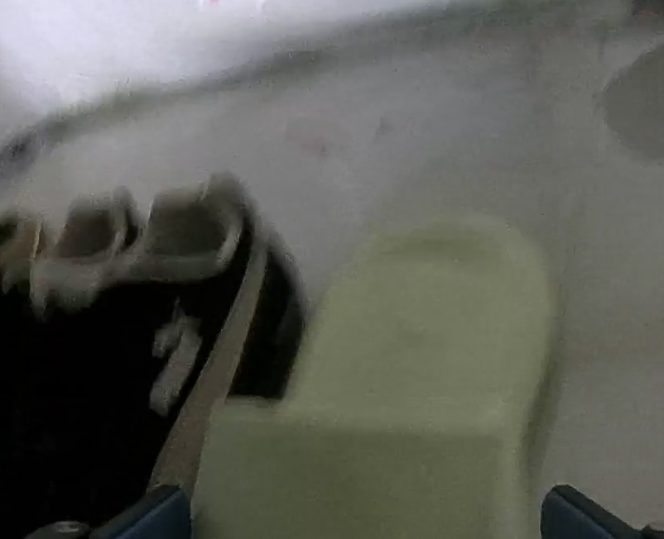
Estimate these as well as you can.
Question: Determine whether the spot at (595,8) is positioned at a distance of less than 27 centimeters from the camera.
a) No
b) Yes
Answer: a) No

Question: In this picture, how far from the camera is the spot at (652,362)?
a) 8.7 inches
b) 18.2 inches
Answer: a) 8.7 inches

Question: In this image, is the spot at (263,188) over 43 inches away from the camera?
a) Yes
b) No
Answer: b) No

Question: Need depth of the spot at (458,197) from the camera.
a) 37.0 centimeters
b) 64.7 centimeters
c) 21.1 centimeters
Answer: a) 37.0 centimeters

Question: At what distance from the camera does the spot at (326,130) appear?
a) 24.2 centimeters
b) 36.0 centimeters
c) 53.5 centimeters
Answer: c) 53.5 centimeters

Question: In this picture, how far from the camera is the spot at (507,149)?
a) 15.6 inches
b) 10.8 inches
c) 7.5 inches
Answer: a) 15.6 inches

